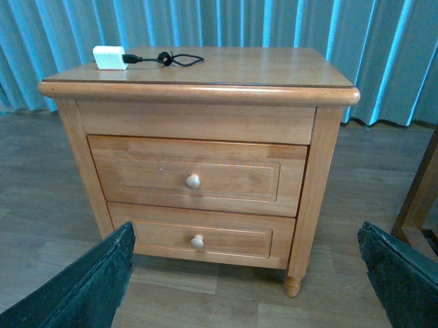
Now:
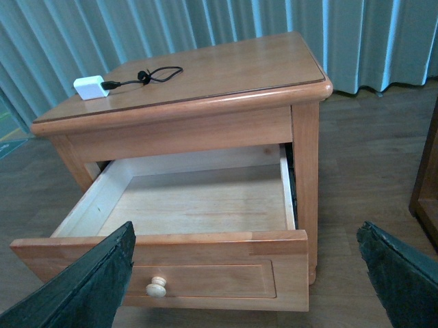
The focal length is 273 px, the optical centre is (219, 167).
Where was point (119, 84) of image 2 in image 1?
[141, 59]
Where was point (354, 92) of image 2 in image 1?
[345, 122]
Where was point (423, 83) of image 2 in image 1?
[407, 124]
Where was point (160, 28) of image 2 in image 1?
[170, 26]
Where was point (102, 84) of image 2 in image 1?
[123, 56]
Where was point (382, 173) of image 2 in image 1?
[366, 199]
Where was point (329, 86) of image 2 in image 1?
[357, 94]
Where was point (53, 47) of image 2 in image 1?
[54, 23]
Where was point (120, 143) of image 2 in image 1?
[133, 119]
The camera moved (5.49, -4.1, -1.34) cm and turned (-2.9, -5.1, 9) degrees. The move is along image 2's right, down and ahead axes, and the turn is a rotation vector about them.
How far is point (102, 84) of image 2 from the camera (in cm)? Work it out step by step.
In image 1: (123, 56)
Lens distortion: small
Without the rotation = (123, 56) rotated by (2.9, 5.1, -9) degrees = (131, 58)
Disparity in x = 131 - 102 = 29 px
Pixels from centre = 131 - 219 = -88 px
Depth = (focal length * move right - pixels from centre * move ahead) / disparity = (273 * 5.49 - (-88) * (-1.34)) / 29 = (1498.77 - 117.92) / 29 = 1380.85 / 29 = 47.6 cm
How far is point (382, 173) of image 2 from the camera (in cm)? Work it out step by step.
In image 1: (366, 199)
Lens distortion: small
Without the rotation = (366, 199) rotated by (2.9, 5.1, -9) degrees = (401, 160)
Disparity in x = 401 - 382 = 19 px
Pixels from centre = 401 - 219 = 182 px
Depth = (focal length * move right - pixels from centre * move ahead) / disparity = (273 * 5.49 - 182 * (-1.34)) / 19 = (1498.77 - (-243.88)) / 19 = 1742.65 / 19 = 91.7 cm
